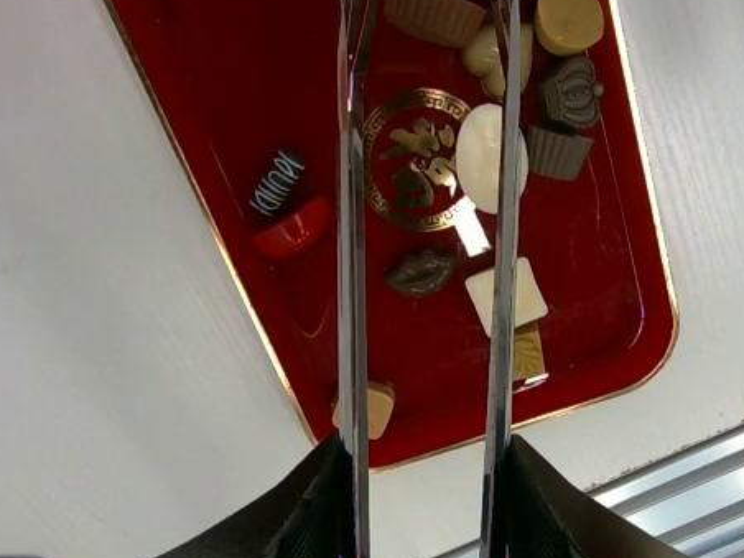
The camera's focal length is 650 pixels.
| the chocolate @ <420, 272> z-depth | 27 centimeters |
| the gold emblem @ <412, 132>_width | 3 centimeters |
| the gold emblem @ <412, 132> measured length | 5 centimeters |
